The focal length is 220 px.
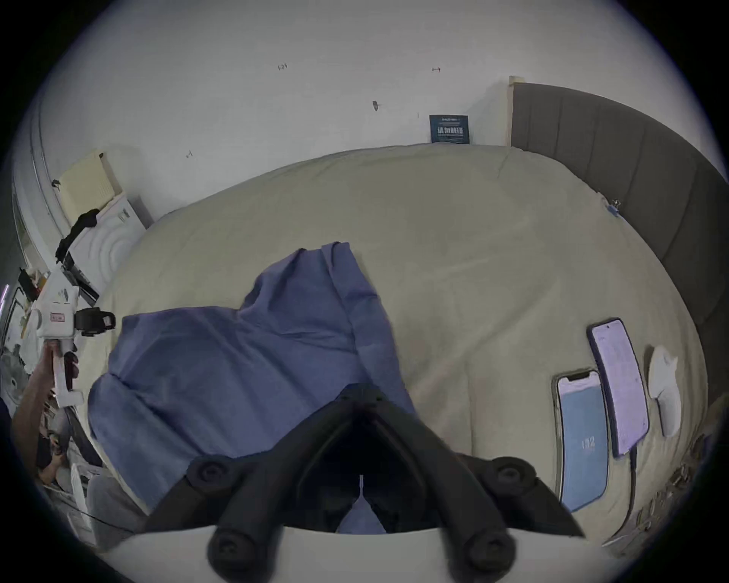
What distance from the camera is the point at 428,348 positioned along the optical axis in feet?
0.638

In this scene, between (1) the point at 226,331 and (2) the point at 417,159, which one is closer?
(1) the point at 226,331

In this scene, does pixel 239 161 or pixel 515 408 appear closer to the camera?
pixel 515 408

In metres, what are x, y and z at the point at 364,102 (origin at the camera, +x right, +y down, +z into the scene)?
(0.000, -0.773, 0.656)

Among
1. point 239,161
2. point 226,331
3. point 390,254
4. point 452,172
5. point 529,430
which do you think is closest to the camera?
point 529,430

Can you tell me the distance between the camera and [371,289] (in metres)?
0.231

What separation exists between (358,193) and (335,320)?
324mm

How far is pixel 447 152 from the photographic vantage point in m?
0.568

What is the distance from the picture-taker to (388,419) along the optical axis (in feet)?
0.241

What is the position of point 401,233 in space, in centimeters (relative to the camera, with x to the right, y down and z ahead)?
(5.4, -8.6, 30.7)

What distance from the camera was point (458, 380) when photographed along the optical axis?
17.0cm

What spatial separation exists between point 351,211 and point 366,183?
13.5cm

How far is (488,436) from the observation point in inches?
5.24

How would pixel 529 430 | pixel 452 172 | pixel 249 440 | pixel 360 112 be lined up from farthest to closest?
pixel 360 112
pixel 452 172
pixel 249 440
pixel 529 430

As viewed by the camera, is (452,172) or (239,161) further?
(239,161)

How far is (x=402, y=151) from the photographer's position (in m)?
0.637

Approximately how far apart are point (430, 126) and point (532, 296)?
887 mm

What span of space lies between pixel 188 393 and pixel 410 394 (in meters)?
0.244

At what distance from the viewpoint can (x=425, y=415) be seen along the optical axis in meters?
0.157

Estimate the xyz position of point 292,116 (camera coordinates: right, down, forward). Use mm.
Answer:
(-308, -751, 686)

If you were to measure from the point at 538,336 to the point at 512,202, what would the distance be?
27.0 centimetres

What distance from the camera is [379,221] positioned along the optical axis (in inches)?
13.38

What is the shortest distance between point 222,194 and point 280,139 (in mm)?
358
